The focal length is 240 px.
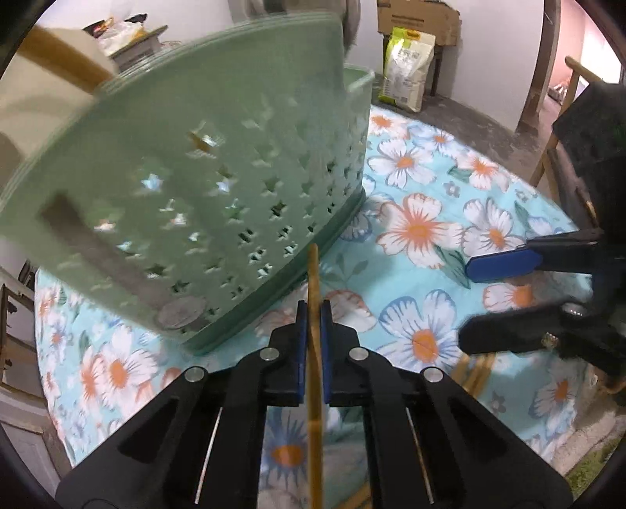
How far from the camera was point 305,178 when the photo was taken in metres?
0.11

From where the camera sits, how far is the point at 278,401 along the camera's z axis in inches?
2.59

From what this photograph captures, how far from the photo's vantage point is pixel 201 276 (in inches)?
3.75

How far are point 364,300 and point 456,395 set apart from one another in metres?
0.09

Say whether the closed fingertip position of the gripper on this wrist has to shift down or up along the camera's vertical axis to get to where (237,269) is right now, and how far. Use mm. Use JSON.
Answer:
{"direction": "up", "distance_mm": 25}

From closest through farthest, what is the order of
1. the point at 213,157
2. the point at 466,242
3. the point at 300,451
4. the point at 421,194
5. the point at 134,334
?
1. the point at 213,157
2. the point at 300,451
3. the point at 134,334
4. the point at 466,242
5. the point at 421,194

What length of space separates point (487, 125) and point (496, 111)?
188 mm

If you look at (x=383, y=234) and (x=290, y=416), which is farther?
(x=383, y=234)

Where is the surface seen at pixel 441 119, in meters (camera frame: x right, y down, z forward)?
(0.770, -0.785, 1.149)

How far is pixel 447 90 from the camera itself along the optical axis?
129.0 centimetres

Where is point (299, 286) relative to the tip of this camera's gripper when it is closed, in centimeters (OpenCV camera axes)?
(-0.9, -1.1, 1.9)

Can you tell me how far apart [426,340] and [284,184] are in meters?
0.12

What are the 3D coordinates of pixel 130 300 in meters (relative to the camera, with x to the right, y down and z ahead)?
(-0.072, 0.020, 0.073)

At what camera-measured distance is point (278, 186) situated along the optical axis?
9.7 centimetres

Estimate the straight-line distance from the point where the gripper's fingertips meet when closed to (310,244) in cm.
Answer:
4.2

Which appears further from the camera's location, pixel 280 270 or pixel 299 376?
pixel 280 270

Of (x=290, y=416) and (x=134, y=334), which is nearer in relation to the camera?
(x=290, y=416)

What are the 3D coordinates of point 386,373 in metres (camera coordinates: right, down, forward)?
(0.024, 0.040, 0.069)

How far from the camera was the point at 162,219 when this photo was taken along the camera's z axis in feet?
0.21

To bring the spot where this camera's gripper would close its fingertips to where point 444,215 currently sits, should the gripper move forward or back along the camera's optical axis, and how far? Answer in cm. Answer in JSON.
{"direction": "forward", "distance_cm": 4.1}

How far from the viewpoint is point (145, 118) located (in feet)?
0.13

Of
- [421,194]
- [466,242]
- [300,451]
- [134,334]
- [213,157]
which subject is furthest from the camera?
[421,194]

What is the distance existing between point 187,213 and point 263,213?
0.04 metres

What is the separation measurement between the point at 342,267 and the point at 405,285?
0.04 meters

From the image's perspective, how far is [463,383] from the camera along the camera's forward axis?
0.10 m

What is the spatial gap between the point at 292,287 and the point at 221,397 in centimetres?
9.1

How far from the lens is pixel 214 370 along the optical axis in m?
0.12
